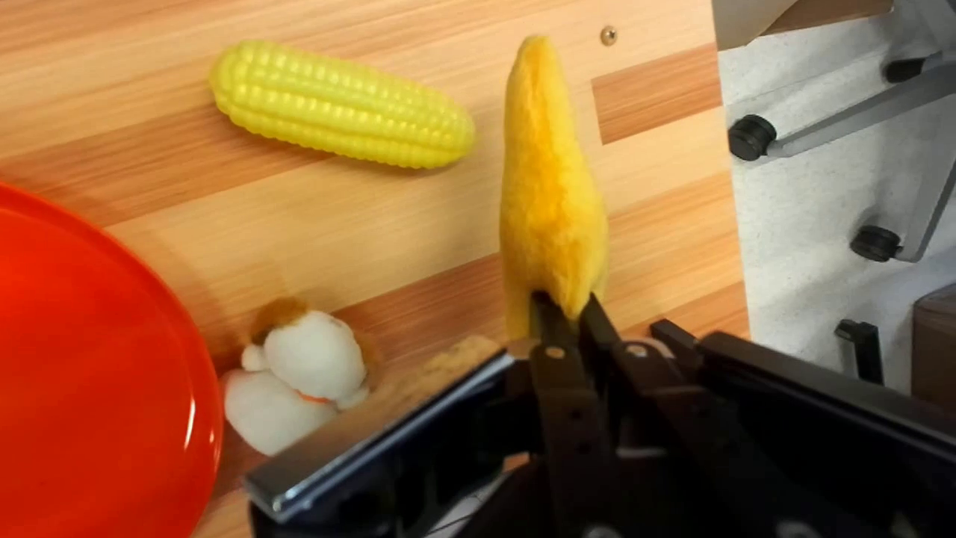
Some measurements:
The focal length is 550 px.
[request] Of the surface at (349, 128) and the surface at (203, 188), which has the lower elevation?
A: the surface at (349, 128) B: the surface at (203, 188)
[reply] B: the surface at (203, 188)
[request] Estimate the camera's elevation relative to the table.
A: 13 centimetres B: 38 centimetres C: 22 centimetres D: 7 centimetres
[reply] C: 22 centimetres
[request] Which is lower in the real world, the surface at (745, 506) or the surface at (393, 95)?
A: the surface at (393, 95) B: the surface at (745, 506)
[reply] A: the surface at (393, 95)
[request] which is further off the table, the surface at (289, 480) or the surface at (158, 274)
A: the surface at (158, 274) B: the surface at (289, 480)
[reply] B: the surface at (289, 480)
